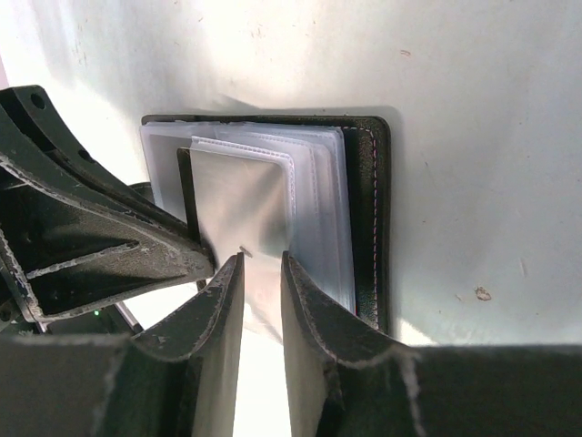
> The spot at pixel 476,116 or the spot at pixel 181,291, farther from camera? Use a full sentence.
Of the pair the spot at pixel 476,116 and the spot at pixel 181,291, the one farther out is the spot at pixel 181,291.
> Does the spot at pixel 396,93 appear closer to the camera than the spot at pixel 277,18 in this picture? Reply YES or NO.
YES
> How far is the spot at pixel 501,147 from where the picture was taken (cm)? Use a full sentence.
The camera sees the spot at pixel 501,147 at a depth of 9.4 centimetres.
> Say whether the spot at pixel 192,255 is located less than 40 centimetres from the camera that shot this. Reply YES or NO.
YES
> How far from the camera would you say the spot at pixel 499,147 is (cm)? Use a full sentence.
From the viewpoint of this photo, the spot at pixel 499,147 is 9.4 centimetres away.
